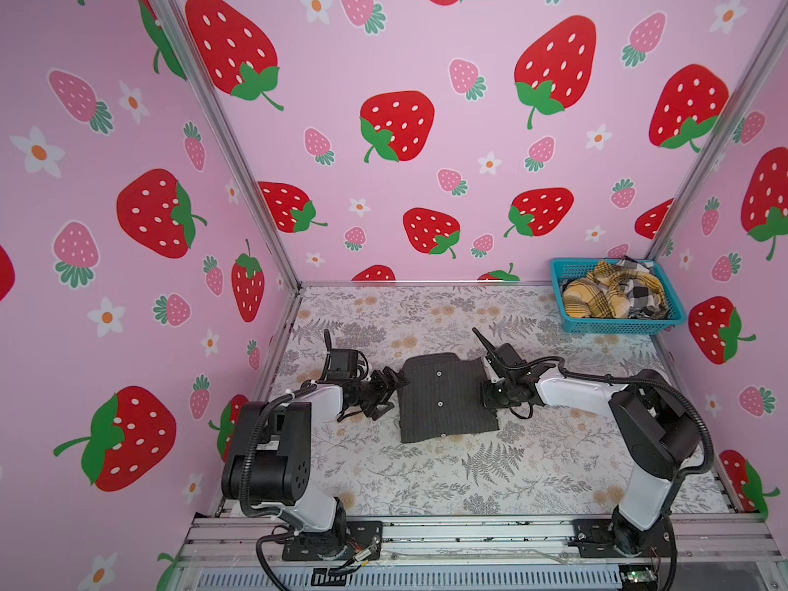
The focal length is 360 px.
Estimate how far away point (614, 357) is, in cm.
104.8
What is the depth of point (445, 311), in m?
1.161
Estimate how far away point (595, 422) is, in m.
0.925
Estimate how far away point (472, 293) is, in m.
1.212
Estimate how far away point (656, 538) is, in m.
0.752
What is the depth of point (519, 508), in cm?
79.6
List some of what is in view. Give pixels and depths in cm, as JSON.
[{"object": "yellow plaid shirt", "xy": [604, 291], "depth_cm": 108.1}, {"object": "teal plastic basket", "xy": [564, 270], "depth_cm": 117.9}, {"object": "aluminium rail frame", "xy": [215, 541], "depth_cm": 76.6}]
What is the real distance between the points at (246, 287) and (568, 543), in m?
1.002
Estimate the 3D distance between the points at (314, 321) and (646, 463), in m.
0.962
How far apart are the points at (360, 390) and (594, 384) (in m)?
0.500
